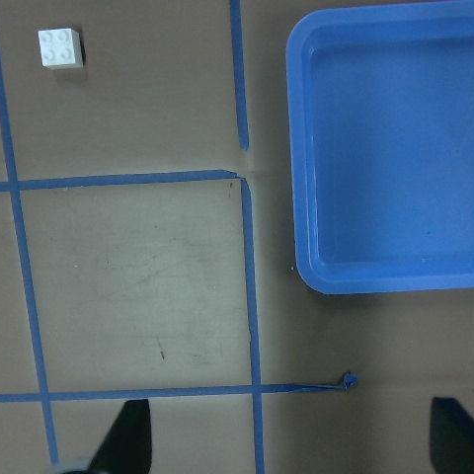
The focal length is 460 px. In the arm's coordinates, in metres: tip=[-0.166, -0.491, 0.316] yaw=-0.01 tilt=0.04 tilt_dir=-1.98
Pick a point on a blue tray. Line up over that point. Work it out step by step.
Blue tray: pixel (431, 108)
Spot straight below the gripper: (275, 248)
Gap right in the picture ≈ 0.156 m
Gap up in the picture ≈ 0.138 m
Picture right, in the arm's axes = (cos(yaw), sin(yaw)) = (cos(-0.01), sin(-0.01)) = (1.000, -0.010)
Picture up, in the arm's axes = (-sin(yaw), cos(yaw)) = (0.010, 1.000)
Move = gap right * picture right + gap up * picture up = 0.156 * (1.000, -0.010) + 0.138 * (0.010, 1.000) = (0.157, 0.136) m
New position = tip + move = (-0.166, -0.491) + (0.157, 0.136) = (-0.009, -0.355) m
Length of the move = sqrt(0.157^2 + 0.136^2) = 0.208 m
Lined up already (within 0.02 m)? 0.208 >= 0.02, so no
